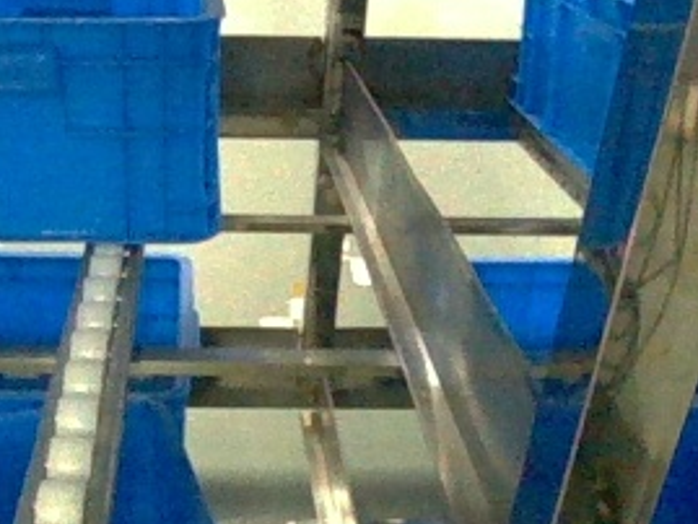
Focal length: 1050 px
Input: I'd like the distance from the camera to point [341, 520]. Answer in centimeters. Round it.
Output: Approximately 109 cm.
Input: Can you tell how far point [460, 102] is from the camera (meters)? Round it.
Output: Approximately 1.15 m.
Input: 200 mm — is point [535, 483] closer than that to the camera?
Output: Nope.
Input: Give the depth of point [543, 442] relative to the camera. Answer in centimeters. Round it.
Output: Approximately 42 cm.
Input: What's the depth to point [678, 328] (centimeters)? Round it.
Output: Approximately 36 cm.
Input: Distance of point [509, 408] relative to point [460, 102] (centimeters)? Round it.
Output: Approximately 66 cm.
